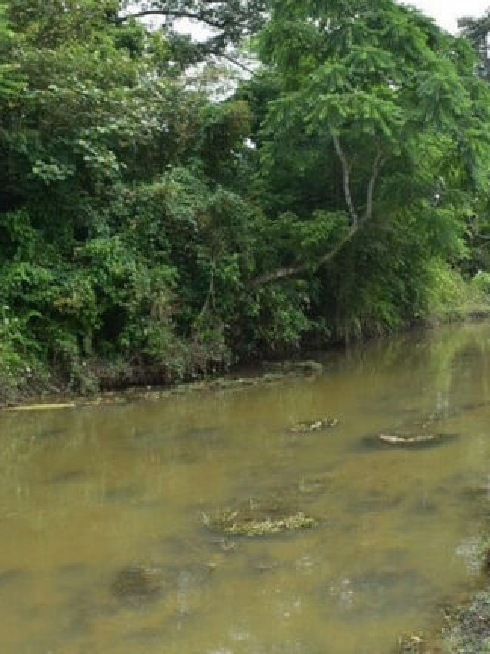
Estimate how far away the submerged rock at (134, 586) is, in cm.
527.3
